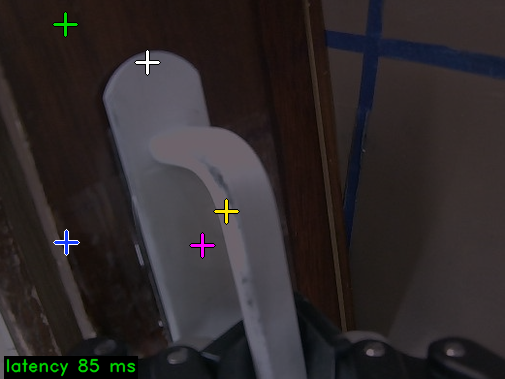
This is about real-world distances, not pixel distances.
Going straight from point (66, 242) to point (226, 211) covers 2.1 inches.
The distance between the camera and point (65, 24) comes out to 5.1 inches.
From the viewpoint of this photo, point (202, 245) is 5.8 inches away.
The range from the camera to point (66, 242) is 5.2 inches.
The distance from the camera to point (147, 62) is 5.5 inches.
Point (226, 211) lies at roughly 4.3 inches from the camera.
